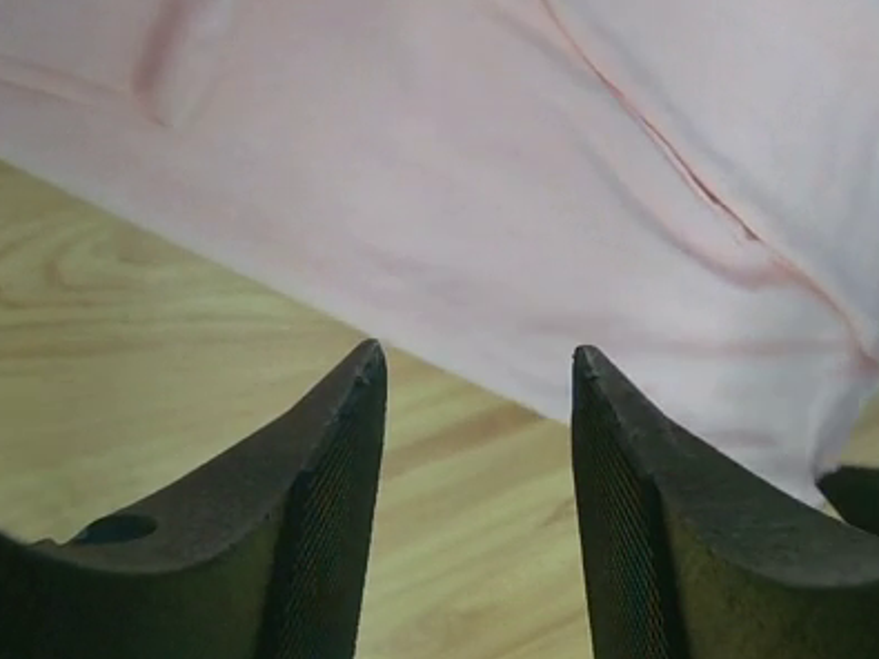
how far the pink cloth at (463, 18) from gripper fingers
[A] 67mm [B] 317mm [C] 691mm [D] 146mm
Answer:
[D]
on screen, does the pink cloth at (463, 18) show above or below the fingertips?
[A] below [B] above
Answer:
[B]
